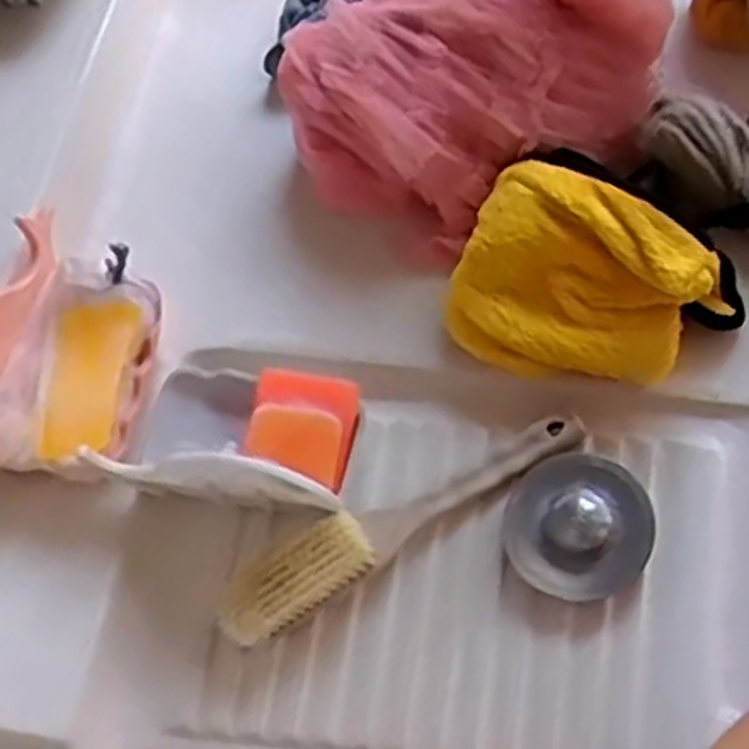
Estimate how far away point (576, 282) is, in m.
0.55
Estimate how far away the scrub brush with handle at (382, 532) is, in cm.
57.3
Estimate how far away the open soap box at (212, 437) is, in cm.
58.0
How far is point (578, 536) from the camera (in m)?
0.56
